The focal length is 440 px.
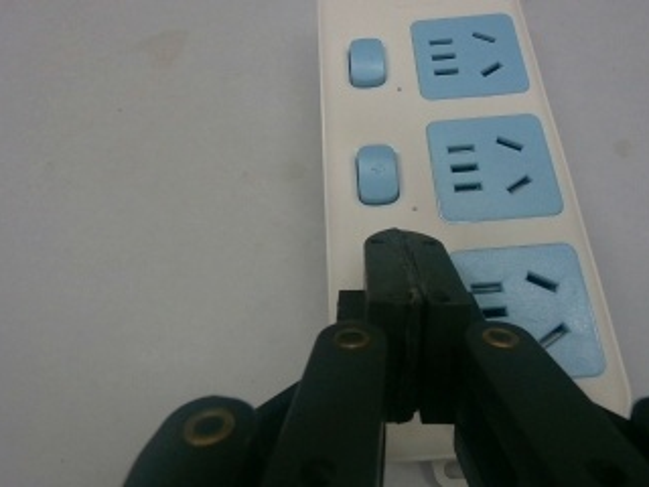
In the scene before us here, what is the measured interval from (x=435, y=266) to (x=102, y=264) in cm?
12.3

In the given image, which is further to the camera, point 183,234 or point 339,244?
point 183,234

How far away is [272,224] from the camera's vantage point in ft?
0.514

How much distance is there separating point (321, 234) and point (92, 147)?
3.91 inches

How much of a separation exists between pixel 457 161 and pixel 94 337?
0.417ft

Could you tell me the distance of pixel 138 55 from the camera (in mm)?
196

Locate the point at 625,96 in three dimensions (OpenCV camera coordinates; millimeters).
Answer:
(116, -57, 160)

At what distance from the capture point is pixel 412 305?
75 mm

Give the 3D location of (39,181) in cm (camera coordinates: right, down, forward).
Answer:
(-10.8, -2.3, 17.5)

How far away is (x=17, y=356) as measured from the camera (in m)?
0.149

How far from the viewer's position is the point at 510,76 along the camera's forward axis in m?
0.134

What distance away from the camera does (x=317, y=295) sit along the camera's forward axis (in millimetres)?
144

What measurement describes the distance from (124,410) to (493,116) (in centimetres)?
14.2

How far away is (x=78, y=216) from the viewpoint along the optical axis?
0.549 ft

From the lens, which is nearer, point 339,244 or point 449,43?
point 339,244

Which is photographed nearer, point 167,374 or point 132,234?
point 167,374

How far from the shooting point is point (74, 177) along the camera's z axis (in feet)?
0.571
